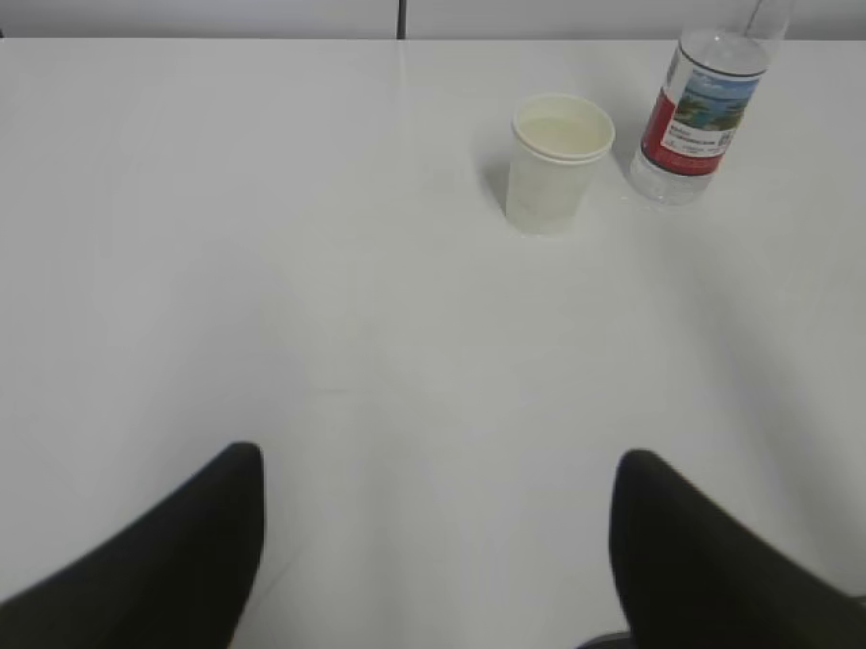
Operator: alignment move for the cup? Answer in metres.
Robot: 0.078 right, 0.001 up
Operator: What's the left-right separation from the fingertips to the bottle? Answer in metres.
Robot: 0.185 right
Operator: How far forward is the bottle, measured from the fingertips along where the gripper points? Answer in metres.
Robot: 0.392
